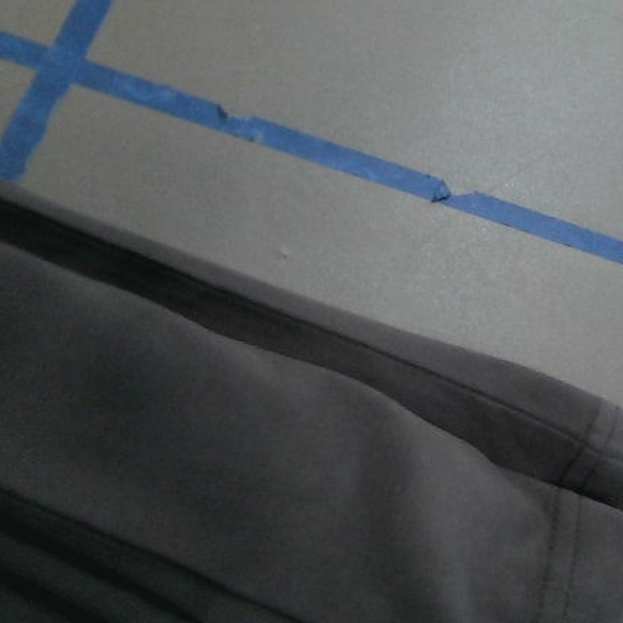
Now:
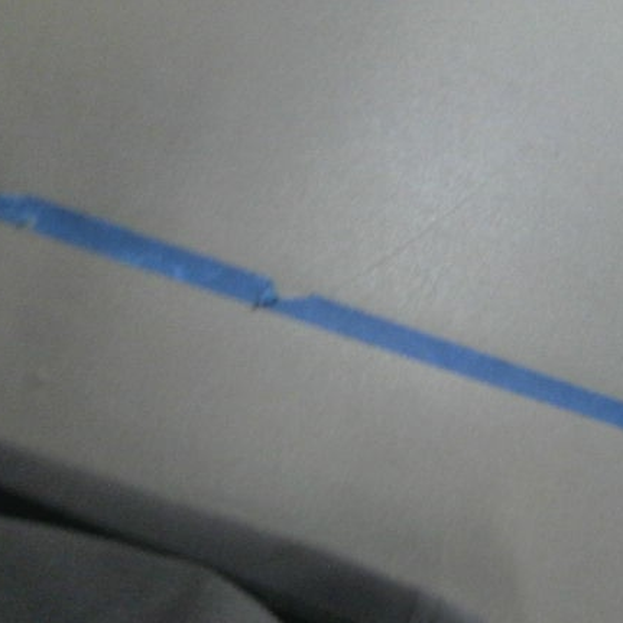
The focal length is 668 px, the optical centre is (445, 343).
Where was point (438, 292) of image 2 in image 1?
[577, 191]
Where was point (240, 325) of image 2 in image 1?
[425, 215]
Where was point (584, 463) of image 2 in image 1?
out of view
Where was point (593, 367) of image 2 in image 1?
out of view
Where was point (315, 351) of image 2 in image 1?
[484, 236]
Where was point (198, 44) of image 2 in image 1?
out of view
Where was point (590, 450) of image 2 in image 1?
out of view
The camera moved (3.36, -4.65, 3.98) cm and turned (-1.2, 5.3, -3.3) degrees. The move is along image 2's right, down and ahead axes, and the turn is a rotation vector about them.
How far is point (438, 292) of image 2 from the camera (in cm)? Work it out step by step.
Match in image 1: (577, 191)
Lens distortion: small
With the camera's turn undone = (577, 191) rotated by (1.2, -5.3, 3.3) degrees = (523, 185)
Parallax in y = 185 - 292 = -107 px
Pixels from centre = 185 - 343 = -158 px
Depth = (focal length · move down - pixels from centre · move ahead) / parallax = (668 · (-4.65) - (-158) · 3.98) / (-107) = (-3106.2 - (-628.84)) / (-107) = -2477.36 / (-107) = 23.2 cm
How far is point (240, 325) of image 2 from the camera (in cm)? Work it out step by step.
Match in image 1: (425, 215)
Lens distortion: small
With the camera's turn undone = (425, 215) rotated by (1.2, -5.3, 3.3) degrees = (371, 197)
Parallax in x = 371 - 240 = 131 px
Pixels from centre = 371 - 445 = -74 px
Depth = (focal length · move right - pixels from centre · move ahead) / parallax = (668 · 3.36 - (-74) · 3.98) / 131 = (2244.48 - (-294.52)) / 131 = 2539 / 131 = 19.4 cm
